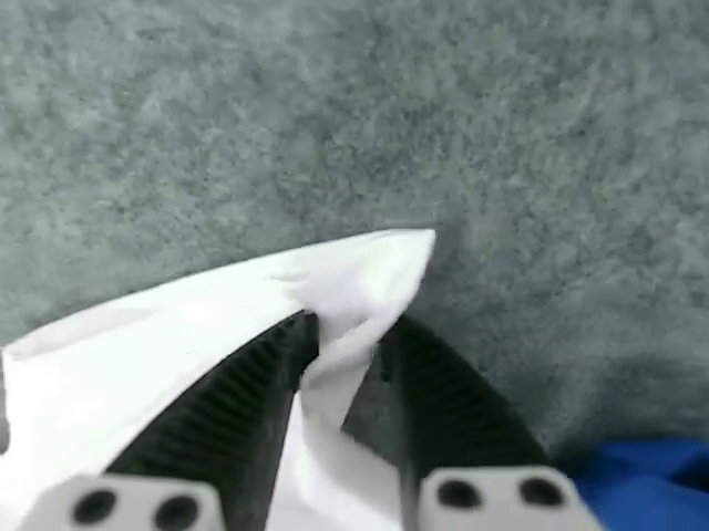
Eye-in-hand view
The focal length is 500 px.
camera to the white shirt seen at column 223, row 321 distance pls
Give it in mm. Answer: Looks like 120 mm.
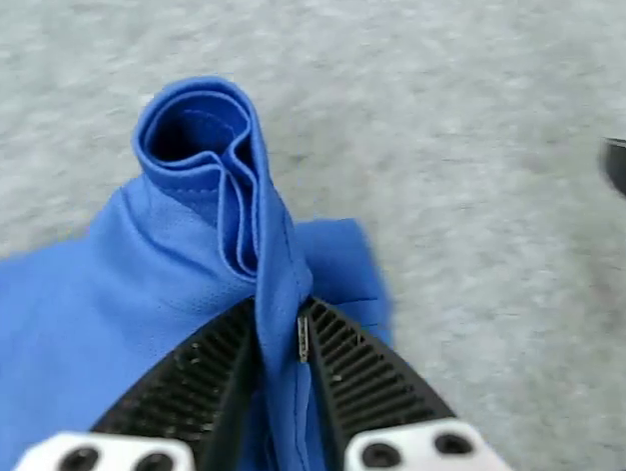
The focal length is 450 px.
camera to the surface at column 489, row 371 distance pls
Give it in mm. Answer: Looks like 248 mm.
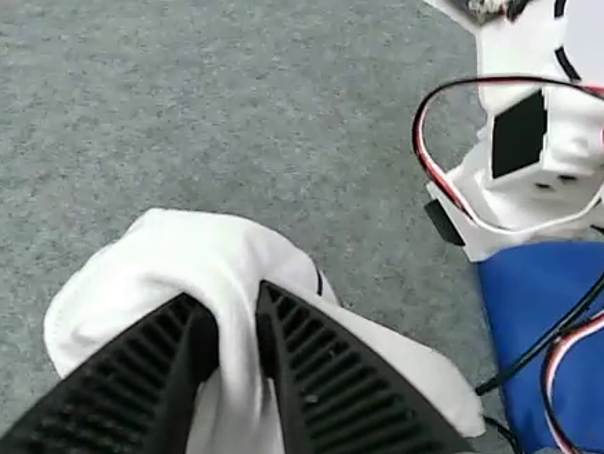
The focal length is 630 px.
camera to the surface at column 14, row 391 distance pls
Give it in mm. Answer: Looks like 378 mm.
